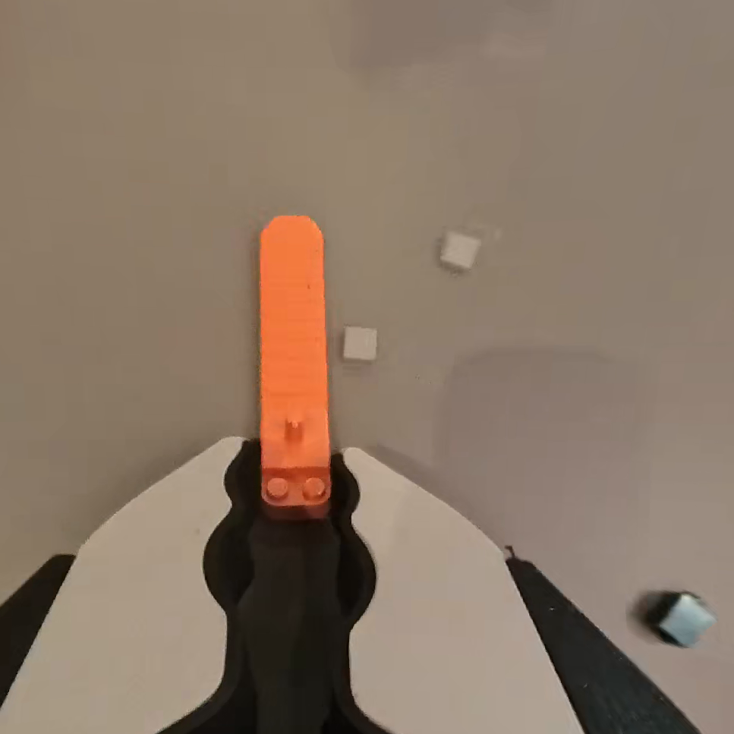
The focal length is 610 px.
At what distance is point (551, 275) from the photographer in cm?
16.9

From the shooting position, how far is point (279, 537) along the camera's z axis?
13.8cm

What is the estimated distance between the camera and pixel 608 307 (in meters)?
0.169

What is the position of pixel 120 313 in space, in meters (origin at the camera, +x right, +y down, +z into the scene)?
(-0.062, -0.012, 0.150)

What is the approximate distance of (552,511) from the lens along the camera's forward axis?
0.491 ft

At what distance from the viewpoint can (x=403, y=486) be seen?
0.111 m

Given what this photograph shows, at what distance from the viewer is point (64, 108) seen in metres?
0.166

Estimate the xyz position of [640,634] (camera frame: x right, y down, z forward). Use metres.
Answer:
(0.064, 0.065, 0.143)

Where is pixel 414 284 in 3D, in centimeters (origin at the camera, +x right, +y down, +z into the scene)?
(1.0, -1.8, 16.4)

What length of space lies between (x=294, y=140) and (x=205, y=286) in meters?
0.045

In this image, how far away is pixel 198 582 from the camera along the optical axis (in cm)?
8.1

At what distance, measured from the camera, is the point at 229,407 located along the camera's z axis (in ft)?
0.481

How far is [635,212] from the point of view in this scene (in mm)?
178
